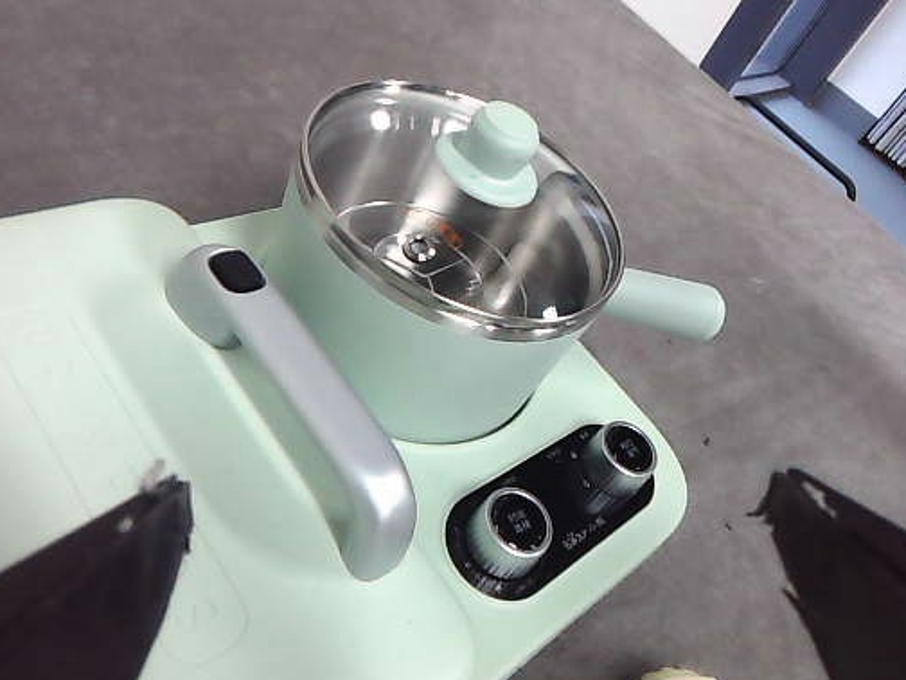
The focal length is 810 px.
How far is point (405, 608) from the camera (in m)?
0.29
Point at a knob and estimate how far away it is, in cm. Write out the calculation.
Pixel: (511, 527)
Edges: (480, 568), (537, 498)
Apparent span = sqrt((537 - 480)^2 + (568 - 498)^2) = 90 px
Actual span ≈ 3.9 cm
Depth = focal length * actual span / apparent span = 810 * 3.9 / 90 = 35.1 cm
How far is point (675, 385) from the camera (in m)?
0.58
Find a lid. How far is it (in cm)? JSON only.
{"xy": [435, 189], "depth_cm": 36.5}
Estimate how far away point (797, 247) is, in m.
0.79
